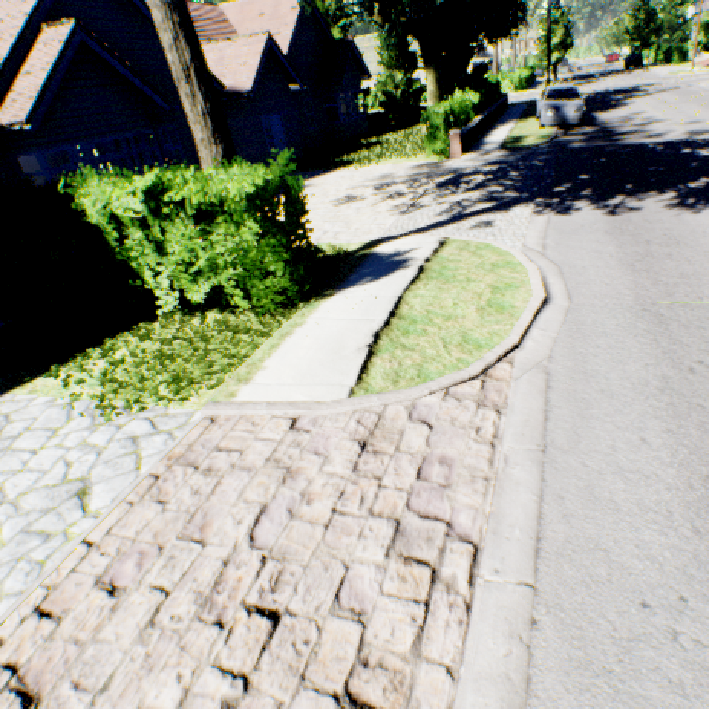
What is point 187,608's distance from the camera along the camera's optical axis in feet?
11.6

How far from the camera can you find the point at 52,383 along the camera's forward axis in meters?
7.07

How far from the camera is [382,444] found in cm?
463

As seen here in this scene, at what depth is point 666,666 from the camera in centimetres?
262

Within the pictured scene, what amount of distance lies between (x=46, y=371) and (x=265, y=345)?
10.7ft

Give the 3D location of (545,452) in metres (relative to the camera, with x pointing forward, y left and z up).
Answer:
(4.19, -1.68, -0.85)

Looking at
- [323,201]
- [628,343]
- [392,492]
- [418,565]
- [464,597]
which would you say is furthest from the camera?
[323,201]

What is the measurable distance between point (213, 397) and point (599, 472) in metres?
4.16

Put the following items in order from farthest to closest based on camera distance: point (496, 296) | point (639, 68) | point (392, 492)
point (639, 68) → point (496, 296) → point (392, 492)

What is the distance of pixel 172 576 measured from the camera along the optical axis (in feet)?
12.5

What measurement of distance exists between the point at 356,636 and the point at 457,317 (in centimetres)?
432

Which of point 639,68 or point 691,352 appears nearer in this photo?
point 691,352

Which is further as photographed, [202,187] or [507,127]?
[507,127]

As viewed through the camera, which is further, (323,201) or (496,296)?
(323,201)

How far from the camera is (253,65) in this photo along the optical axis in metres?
20.4

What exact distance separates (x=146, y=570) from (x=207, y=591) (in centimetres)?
62

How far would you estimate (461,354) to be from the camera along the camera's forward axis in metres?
5.69

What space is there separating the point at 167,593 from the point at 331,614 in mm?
1247

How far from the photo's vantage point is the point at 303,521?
4.00 m

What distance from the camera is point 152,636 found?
134 inches

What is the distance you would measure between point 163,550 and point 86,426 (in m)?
2.56

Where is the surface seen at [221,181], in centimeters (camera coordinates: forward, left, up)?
(688, 182, 240)

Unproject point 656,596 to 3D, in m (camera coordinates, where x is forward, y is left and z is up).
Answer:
(2.95, -1.88, -1.50)
